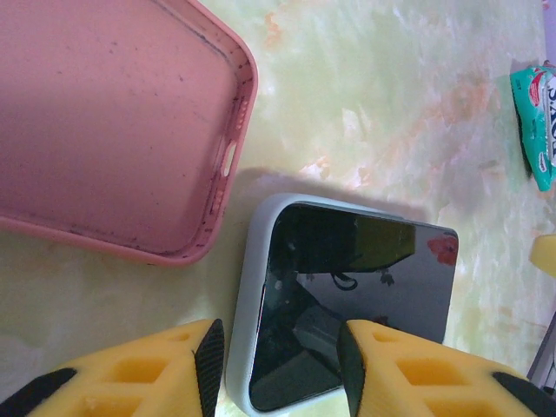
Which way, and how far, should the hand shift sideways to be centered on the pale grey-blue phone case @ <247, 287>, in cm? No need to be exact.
1 cm to the left
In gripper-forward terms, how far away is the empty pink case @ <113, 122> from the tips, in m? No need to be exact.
0.02 m
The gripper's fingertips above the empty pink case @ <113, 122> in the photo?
no
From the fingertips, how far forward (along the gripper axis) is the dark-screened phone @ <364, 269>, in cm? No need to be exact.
4 cm
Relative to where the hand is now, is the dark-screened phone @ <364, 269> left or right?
right
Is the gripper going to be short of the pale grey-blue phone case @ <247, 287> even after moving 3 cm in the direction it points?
no
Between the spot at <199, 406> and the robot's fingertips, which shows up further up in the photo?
the robot's fingertips
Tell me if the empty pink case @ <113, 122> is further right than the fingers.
no
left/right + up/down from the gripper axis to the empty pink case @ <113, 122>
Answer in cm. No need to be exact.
4 cm to the left and 5 cm up
